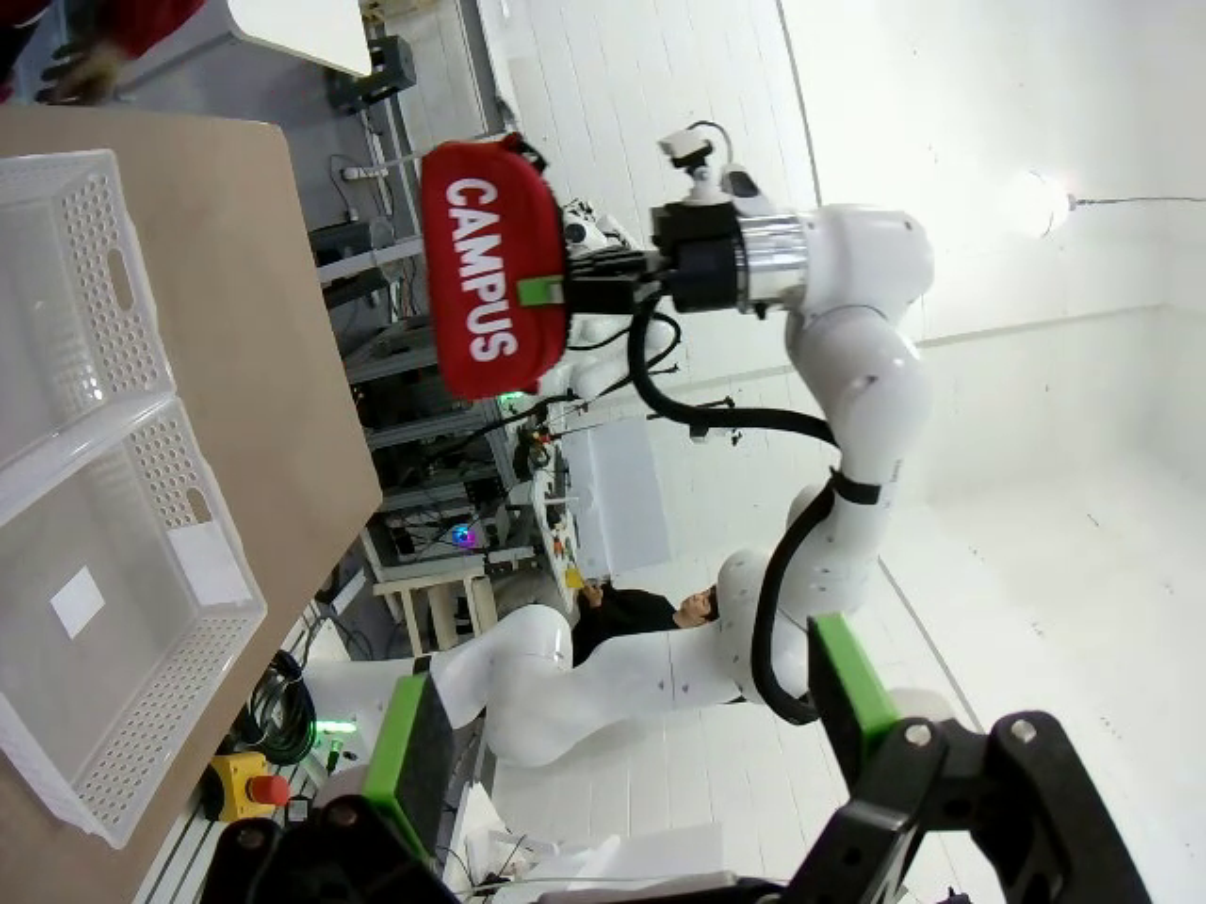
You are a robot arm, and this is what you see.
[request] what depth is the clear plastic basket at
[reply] about 463 millimetres
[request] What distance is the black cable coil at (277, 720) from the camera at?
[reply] about 799 millimetres
